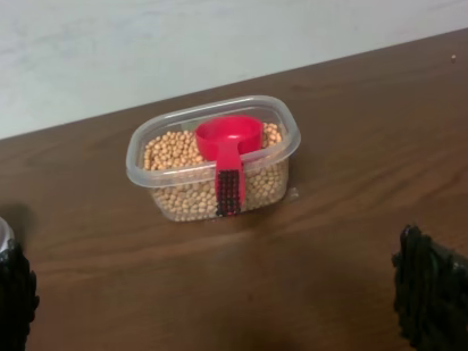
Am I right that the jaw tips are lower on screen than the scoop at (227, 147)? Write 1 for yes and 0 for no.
1
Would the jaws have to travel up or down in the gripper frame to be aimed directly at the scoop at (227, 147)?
down
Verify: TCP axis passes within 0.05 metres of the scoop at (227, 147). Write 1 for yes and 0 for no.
0
